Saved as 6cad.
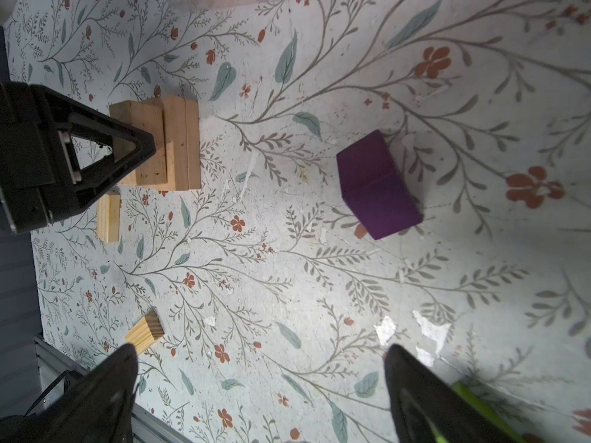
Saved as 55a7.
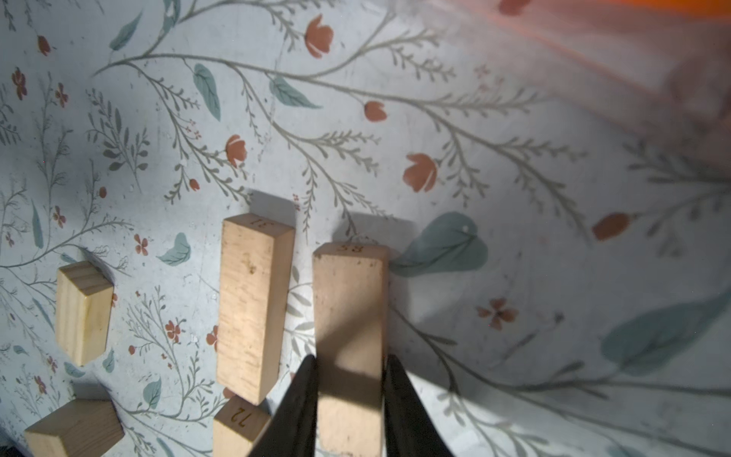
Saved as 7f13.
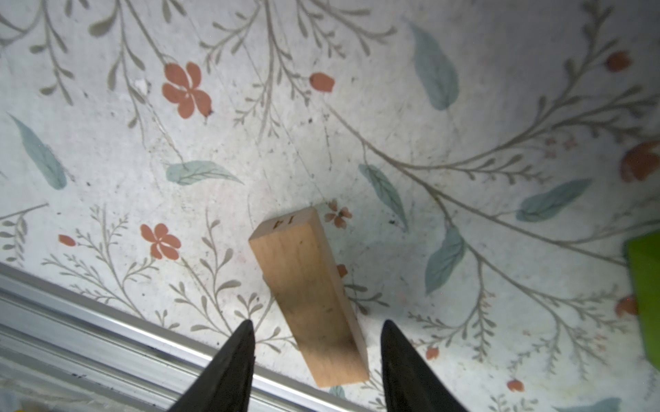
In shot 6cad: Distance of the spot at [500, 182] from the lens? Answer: 0.138 m.
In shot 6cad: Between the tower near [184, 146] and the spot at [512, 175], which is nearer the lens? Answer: The spot at [512, 175].
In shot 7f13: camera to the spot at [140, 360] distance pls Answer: 0.136 m.
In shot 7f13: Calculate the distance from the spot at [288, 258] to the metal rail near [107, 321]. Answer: 0.122 m.
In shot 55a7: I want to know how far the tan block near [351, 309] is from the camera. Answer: 0.085 m.
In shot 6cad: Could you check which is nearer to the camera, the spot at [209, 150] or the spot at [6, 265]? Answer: The spot at [209, 150].
